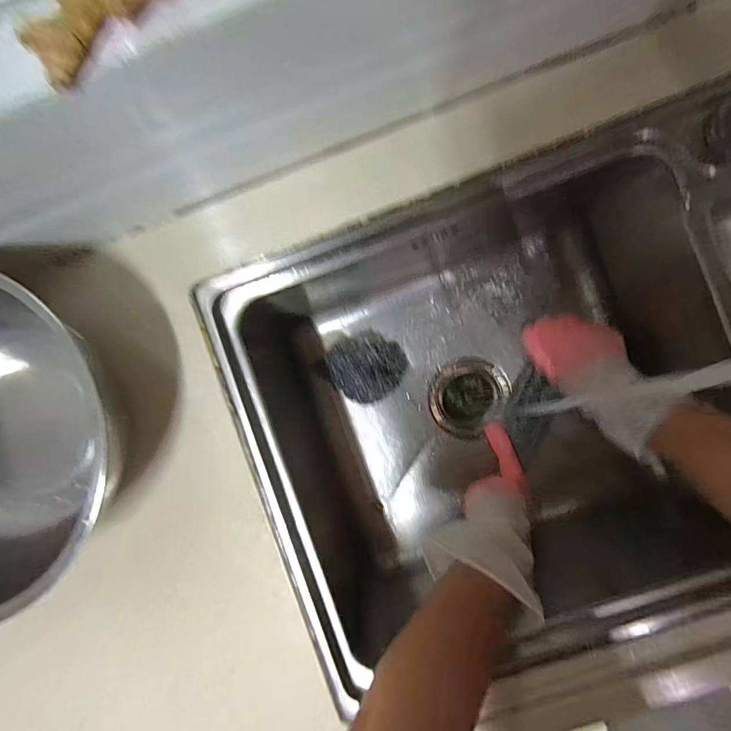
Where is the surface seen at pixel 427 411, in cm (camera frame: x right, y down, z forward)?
(8.7, 6.4, 58.1)

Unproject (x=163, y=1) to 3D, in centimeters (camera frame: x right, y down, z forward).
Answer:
(-10.7, -19.2, 22.0)

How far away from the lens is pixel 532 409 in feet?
1.80

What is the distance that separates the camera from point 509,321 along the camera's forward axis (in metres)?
0.57

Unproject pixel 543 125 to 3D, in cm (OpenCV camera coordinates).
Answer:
(17.4, -23.6, 40.7)

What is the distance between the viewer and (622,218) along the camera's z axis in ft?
1.52

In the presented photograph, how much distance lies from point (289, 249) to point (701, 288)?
1.276 ft

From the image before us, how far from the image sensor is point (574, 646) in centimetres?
39.2

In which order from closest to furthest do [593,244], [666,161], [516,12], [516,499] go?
[516,12] < [666,161] < [516,499] < [593,244]

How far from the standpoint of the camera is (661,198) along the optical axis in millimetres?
400

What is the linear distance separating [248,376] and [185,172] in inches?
7.83

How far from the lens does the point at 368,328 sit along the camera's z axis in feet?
1.89

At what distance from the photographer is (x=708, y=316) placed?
394 mm

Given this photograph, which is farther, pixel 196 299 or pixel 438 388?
pixel 438 388

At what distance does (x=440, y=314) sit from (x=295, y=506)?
1.049 ft

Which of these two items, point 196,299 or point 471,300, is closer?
point 196,299

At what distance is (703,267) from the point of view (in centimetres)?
38.6

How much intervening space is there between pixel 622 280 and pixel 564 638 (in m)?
0.40

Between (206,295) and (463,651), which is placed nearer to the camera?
(463,651)

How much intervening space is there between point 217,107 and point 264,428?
0.29 m

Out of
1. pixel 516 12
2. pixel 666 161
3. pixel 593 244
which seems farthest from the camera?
pixel 593 244

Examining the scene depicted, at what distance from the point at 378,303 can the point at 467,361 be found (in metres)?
0.15

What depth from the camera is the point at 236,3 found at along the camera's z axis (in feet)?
0.72
